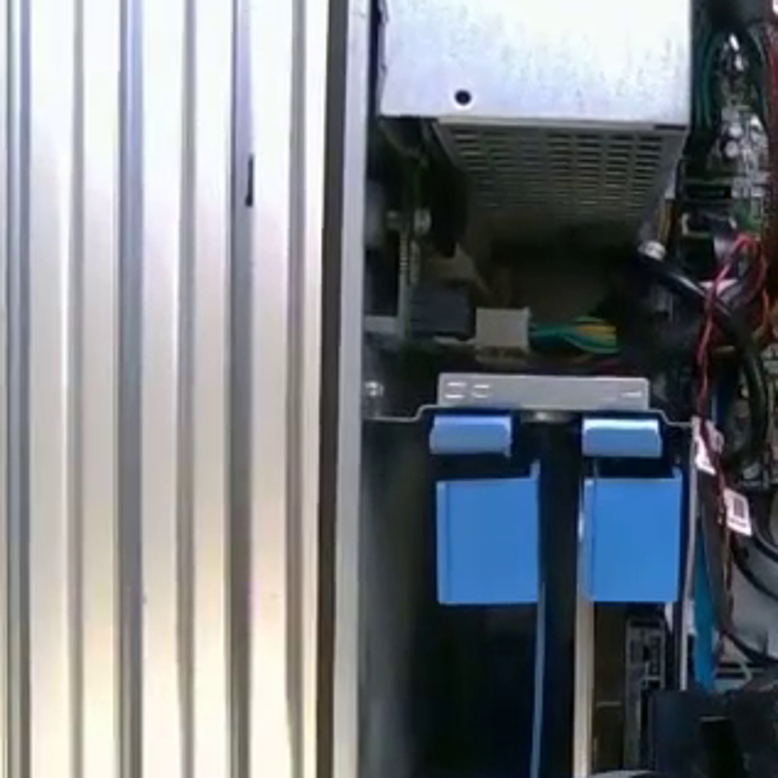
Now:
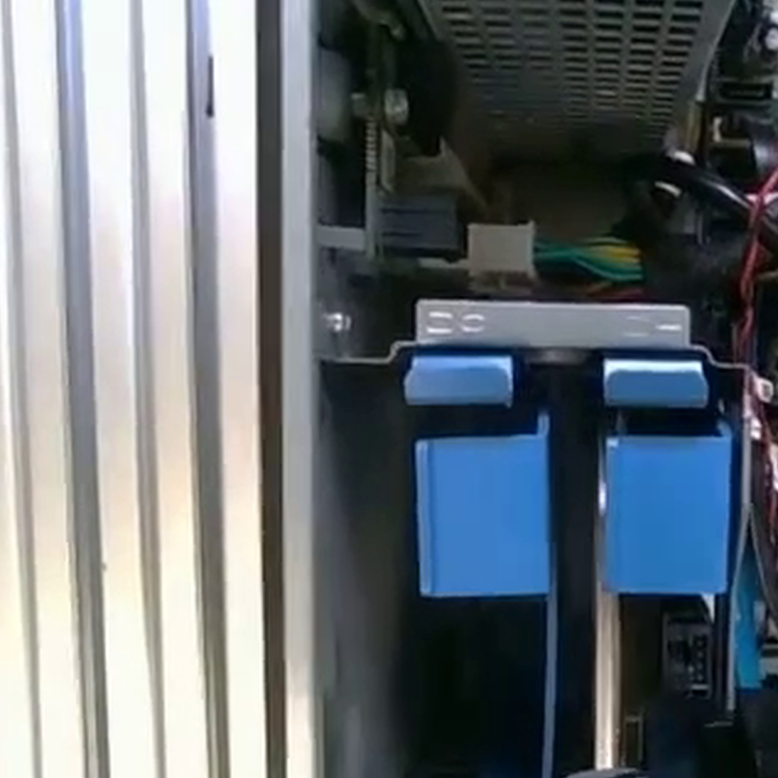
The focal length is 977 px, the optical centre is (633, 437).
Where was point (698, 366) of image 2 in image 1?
[654, 425]
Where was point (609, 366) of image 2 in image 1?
[587, 424]
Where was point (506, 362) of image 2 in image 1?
[507, 420]
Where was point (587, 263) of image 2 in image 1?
[573, 339]
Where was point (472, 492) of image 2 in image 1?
[480, 522]
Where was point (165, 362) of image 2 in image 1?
[205, 417]
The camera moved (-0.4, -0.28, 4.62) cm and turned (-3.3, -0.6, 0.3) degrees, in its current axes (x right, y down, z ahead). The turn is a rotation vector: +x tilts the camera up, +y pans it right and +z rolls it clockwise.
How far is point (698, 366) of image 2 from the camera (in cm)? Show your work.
Same point in image 1: (654, 425)
Lens distortion: small
Corrected for the turn = (654, 425) rotated by (3.3, 0.6, -0.3) degrees = (664, 368)
Disparity in x = 664 − 698 = -34 px
Pixels from centre = 664 − 633 = 31 px
Depth = (focal length × move right − pixels from centre × move ahead) ÷ disparity = (977 × (-0.4) − 31 × 4.62) ÷ (-34) = (-390.8 − 143.22) ÷ (-34) = -534.02 ÷ (-34) = 15.7 cm
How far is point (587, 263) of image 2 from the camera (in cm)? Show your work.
Same point in image 1: (573, 339)
Lens distortion: small
Corrected for the turn = (573, 339) rotated by (3.3, 0.6, -0.3) degrees = (582, 282)
Disparity in y = 282 − 263 = 19 px
Pixels from centre = 282 − 437 = -155 px
Depth = (focal length × move down − pixels from centre × move ahead) ÷ disparity = (977 × (-0.28) − (-155) × 4.62) ÷ 19 = (-273.56 − (-716.1)) ÷ 19 = 442.54 ÷ 19 = 23.3 cm
